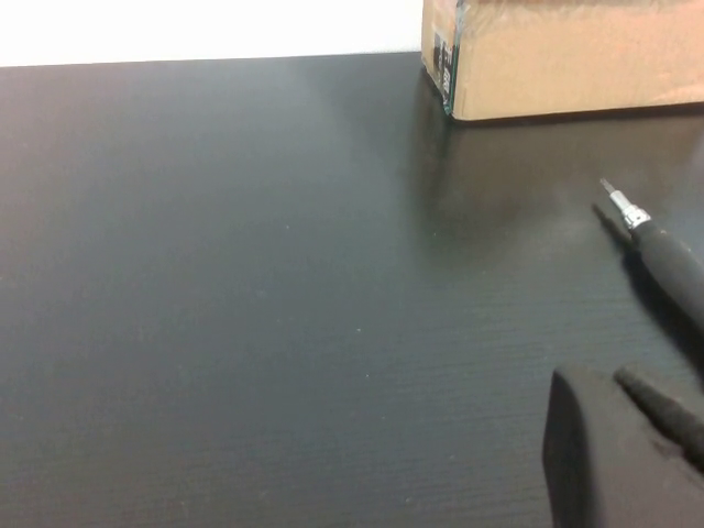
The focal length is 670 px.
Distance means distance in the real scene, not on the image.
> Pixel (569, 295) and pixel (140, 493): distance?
I'd say 8.5 inches.
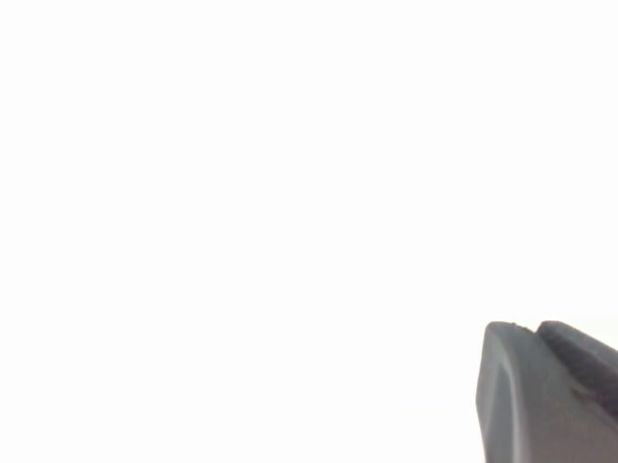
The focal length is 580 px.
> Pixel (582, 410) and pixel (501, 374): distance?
I'd say 0.7 inches.
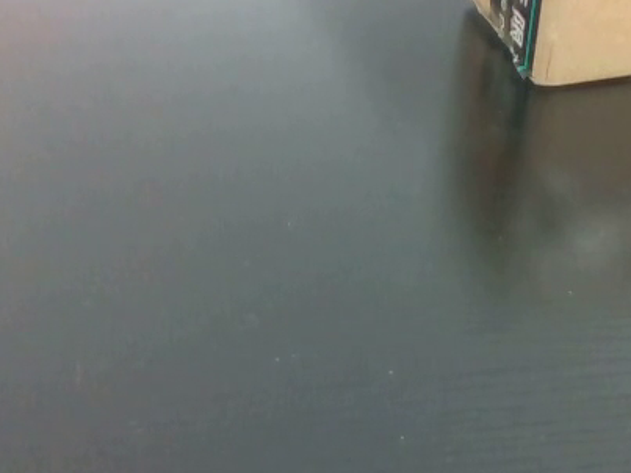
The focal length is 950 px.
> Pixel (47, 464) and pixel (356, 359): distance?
I'd say 4.0 inches.
